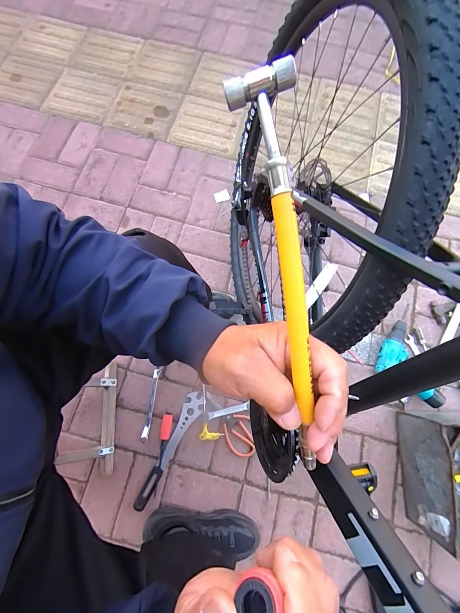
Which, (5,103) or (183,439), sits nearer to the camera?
(183,439)

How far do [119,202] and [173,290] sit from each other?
0.816 m

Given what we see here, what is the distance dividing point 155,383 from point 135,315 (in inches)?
23.25

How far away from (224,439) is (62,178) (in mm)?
996

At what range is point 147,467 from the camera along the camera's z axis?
749mm

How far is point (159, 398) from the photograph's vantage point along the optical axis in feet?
2.608

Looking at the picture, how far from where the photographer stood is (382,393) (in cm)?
32.9

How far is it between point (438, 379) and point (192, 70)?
1.324 meters

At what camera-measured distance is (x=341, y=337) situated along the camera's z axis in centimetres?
38.7

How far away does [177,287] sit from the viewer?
25.9 centimetres

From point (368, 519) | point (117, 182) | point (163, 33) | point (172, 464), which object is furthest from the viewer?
point (163, 33)

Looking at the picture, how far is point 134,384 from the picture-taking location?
80.3 cm

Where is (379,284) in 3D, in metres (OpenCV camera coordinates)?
(0.171, -0.025, 0.317)

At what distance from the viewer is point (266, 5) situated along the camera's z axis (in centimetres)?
109.6

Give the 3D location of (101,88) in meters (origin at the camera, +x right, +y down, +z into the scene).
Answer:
(-0.478, -0.808, 1.021)

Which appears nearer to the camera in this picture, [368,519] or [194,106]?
[368,519]

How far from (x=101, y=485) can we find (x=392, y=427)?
80.1cm

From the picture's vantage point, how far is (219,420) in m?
0.783

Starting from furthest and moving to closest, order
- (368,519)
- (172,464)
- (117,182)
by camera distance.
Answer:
1. (117,182)
2. (172,464)
3. (368,519)

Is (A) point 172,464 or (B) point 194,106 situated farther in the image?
(B) point 194,106

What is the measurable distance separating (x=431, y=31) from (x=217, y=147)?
0.848m

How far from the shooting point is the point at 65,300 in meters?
0.271

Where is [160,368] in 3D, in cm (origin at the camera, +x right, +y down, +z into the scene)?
(-19.9, 17.7, 80.1)
